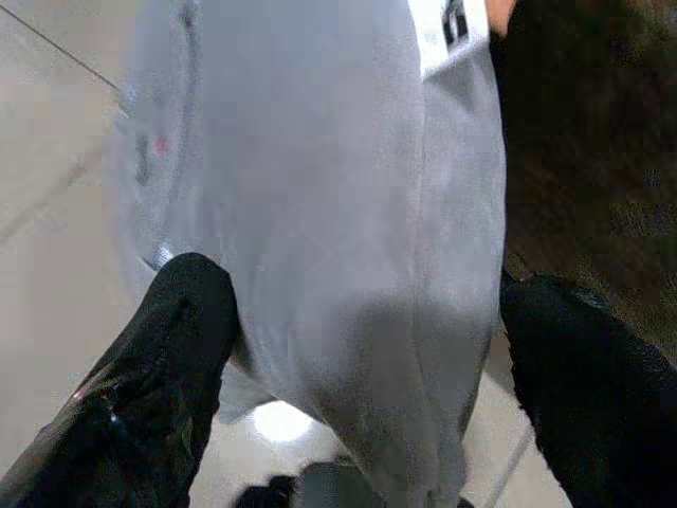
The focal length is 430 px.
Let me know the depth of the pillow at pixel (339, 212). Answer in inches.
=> The pillow at pixel (339, 212) sits about 2.9 inches away.
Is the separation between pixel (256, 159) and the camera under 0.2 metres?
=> yep
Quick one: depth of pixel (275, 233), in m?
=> The depth is 0.081 metres.
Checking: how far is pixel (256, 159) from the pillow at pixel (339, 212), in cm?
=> Just about 2.4 centimetres.
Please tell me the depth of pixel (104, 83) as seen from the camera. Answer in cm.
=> 52.8 centimetres from the camera.
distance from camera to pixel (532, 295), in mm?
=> Its depth is about 87 millimetres.
